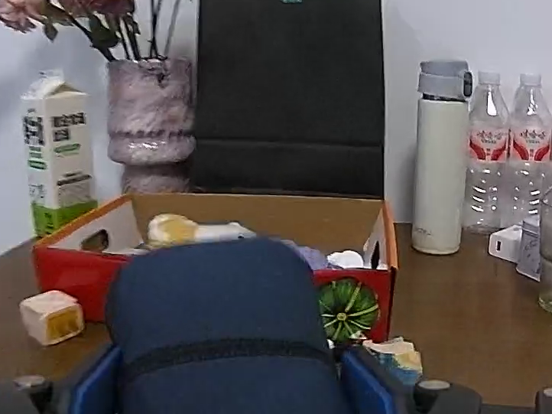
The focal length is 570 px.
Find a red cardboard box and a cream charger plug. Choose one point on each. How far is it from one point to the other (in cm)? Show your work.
Red cardboard box: at (72, 275), depth ≈ 51.0 cm
Cream charger plug: at (53, 317), depth ≈ 47.2 cm
Offset across the image ≈ 3.4 cm
Depth offset = 51.0 − 47.2 = 3.8 cm
Distance = √(offset across the image² + depth offset²) = √(3.4² + 3.8²) = 5.1 cm
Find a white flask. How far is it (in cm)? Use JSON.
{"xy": [443, 160], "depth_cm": 64.5}
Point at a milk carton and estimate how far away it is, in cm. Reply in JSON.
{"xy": [56, 160], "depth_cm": 73.4}
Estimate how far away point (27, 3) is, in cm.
66.7
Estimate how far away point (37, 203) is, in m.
0.769
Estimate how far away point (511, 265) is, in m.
0.626
